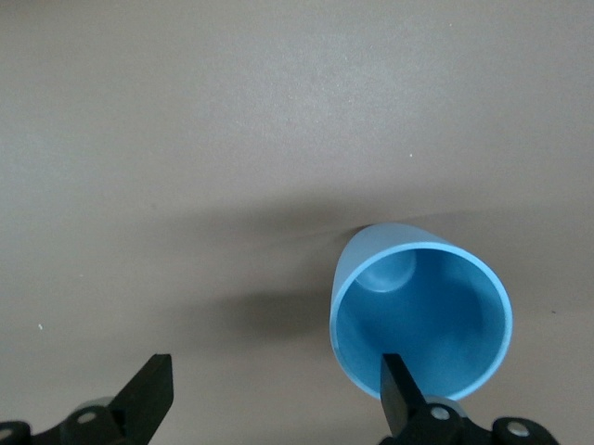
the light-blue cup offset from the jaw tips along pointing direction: 3.2 inches
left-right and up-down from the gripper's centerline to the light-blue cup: Right: 3.5 inches; up: 0.3 inches
